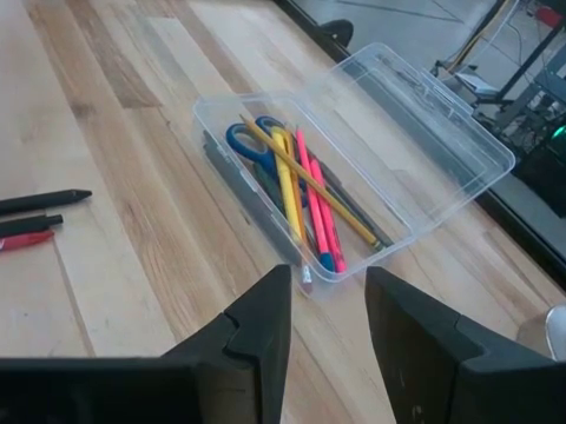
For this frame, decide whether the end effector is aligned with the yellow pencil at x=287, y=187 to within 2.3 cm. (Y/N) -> N.
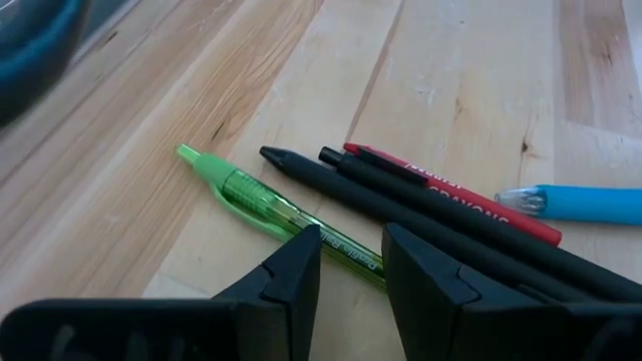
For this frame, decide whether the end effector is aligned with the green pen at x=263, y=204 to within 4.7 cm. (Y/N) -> Y.
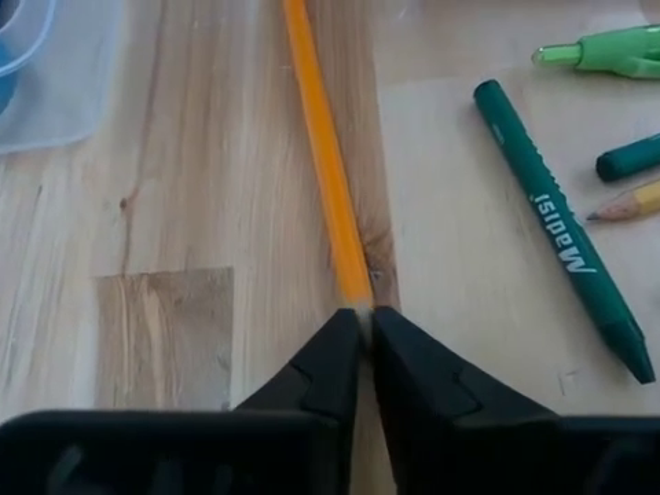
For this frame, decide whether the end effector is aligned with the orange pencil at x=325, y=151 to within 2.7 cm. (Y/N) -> N.
